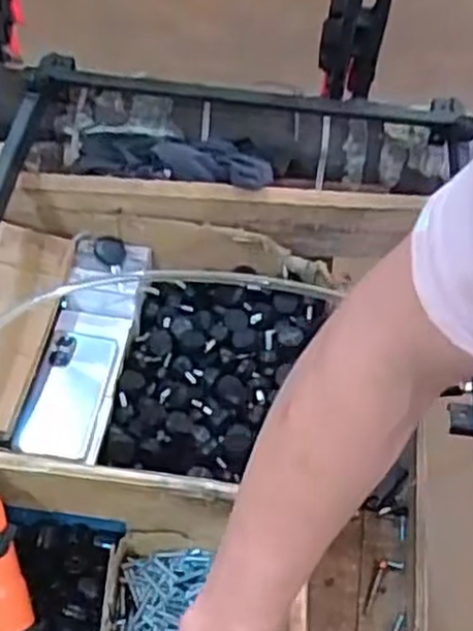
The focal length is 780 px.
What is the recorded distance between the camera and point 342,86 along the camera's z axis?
107.3 centimetres

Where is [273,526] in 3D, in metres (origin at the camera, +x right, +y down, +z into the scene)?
(0.023, 0.132, 0.477)

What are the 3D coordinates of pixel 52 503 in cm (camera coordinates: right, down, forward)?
(-16.5, 16.8, 68.3)

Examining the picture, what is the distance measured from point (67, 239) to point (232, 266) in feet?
0.64

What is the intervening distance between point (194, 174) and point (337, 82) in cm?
26.3

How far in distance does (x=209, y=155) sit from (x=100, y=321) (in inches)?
9.10

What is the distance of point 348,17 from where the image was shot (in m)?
0.94

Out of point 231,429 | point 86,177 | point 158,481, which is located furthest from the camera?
point 86,177

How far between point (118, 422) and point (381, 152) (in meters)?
0.44

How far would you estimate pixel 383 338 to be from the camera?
0.44m

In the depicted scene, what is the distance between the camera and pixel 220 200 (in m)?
0.91

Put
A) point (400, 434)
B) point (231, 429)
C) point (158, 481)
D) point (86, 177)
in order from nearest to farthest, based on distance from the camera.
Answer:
1. point (400, 434)
2. point (158, 481)
3. point (231, 429)
4. point (86, 177)

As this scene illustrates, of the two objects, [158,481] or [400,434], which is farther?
[158,481]

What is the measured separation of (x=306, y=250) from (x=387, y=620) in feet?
1.51

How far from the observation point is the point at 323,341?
1.517ft

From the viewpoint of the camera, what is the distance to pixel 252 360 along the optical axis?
85.4 centimetres

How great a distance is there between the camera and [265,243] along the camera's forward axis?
35.48 inches

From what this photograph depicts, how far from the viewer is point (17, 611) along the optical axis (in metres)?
0.63

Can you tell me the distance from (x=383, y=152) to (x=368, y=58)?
0.503 feet

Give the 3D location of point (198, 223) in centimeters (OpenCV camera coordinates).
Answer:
(-4.4, -10.2, 92.0)

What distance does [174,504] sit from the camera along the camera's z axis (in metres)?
0.65

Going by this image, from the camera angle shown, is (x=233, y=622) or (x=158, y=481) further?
(x=158, y=481)

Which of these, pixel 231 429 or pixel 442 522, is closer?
pixel 231 429
